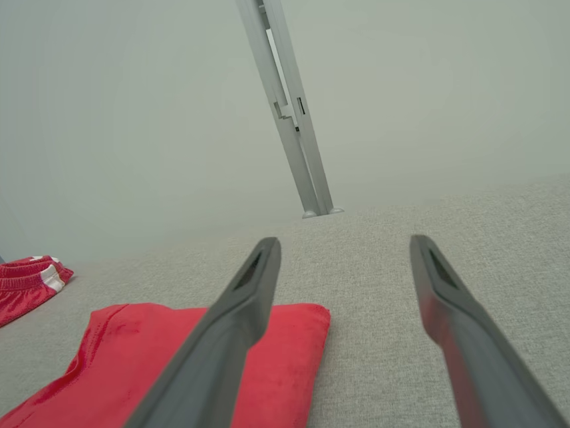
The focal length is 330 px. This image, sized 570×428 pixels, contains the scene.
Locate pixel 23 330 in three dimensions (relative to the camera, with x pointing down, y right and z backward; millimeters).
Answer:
(141, -315, -431)

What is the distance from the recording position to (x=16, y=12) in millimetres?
749

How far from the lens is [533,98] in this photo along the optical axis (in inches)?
22.91

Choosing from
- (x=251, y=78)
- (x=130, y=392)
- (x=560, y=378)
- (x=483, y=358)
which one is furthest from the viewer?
(x=251, y=78)

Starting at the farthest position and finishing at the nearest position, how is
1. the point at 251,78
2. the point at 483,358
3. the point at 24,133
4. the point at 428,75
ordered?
the point at 24,133, the point at 251,78, the point at 428,75, the point at 483,358

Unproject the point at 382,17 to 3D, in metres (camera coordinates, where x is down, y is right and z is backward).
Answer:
(-0.363, 0.178, -0.587)

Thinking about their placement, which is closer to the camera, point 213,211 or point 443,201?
point 443,201

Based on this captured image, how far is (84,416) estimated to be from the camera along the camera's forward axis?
22.9cm

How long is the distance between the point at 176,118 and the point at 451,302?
79.2cm

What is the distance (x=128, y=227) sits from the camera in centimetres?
95.6

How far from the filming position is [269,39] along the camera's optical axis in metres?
0.66

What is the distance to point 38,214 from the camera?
1003 millimetres

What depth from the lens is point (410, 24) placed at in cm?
58.0

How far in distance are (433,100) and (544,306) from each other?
1.713ft

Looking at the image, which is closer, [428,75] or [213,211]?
[428,75]

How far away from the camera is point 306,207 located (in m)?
0.81

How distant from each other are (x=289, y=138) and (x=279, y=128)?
0.099 feet

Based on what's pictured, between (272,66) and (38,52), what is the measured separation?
52.6 cm

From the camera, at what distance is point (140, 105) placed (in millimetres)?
785

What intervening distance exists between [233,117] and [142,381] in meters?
0.61

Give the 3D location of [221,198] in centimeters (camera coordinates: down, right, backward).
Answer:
(-3.9, -15.5, -85.0)

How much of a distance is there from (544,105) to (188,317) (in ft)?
2.40

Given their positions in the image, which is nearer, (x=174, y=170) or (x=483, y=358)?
(x=483, y=358)
